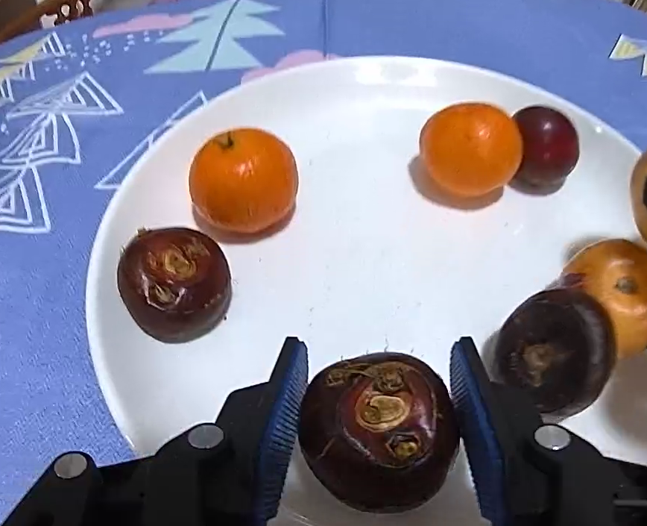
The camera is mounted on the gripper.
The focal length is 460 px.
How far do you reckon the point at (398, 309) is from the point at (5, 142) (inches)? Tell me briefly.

approx 11.3 in

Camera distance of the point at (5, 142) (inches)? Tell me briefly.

It's about 10.1 in away.

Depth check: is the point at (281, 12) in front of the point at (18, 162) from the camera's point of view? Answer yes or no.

no

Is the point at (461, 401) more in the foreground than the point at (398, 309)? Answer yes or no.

yes

